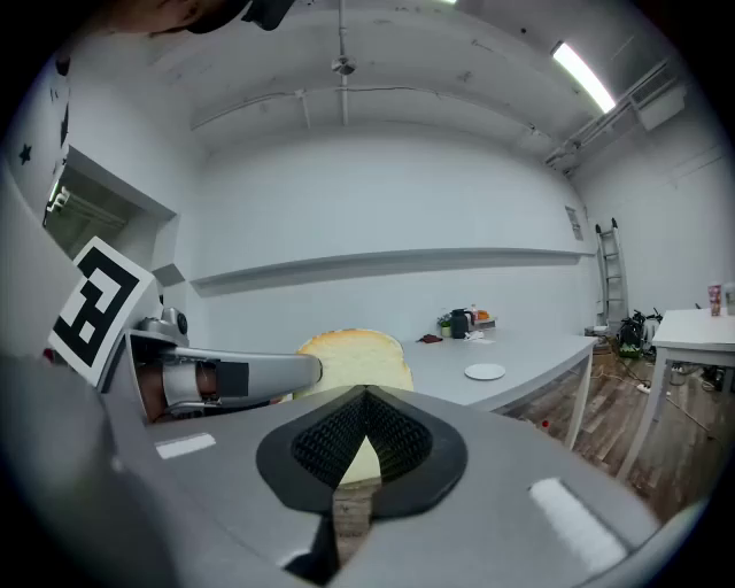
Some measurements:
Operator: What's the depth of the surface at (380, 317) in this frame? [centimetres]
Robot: Close to 137 centimetres.
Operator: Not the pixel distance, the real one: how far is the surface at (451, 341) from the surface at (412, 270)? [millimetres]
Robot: It comes to 653 millimetres.
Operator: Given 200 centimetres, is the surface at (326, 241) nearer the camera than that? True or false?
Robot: true
